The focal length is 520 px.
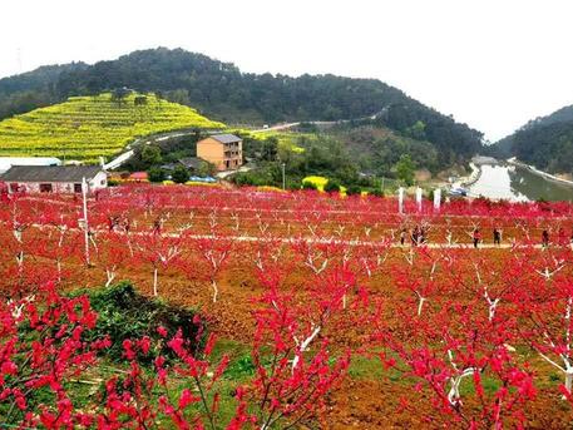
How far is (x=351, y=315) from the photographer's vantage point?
49.8 feet

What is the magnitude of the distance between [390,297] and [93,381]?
9777 mm

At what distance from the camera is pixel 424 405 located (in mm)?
9605

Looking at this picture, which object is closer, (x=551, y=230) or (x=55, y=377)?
(x=55, y=377)

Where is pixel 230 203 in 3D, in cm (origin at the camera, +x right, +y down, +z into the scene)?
(-389, -78, 3598)

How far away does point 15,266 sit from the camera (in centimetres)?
1915

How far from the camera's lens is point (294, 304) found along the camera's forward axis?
50.9 ft

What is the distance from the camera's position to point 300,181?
57585mm

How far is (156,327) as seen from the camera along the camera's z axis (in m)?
13.0

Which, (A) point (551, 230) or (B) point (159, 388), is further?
(A) point (551, 230)

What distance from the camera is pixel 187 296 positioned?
17.4 metres

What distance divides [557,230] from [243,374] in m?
22.1

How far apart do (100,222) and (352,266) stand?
14.4 m

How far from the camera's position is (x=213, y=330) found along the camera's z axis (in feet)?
48.0

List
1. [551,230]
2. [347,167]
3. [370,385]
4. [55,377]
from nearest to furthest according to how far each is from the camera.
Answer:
[55,377], [370,385], [551,230], [347,167]

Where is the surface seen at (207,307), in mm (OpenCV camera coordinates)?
(-2435, 2872, 16103)

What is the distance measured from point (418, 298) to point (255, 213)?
58.3ft

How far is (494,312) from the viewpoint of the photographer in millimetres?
13546

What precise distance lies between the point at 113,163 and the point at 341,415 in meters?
56.7

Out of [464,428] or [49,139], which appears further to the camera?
[49,139]

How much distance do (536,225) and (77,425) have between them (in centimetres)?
2734

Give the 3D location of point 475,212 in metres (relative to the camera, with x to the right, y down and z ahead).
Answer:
(11.95, -0.16, 32.03)

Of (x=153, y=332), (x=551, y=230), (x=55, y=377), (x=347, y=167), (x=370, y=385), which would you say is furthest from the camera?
(x=347, y=167)
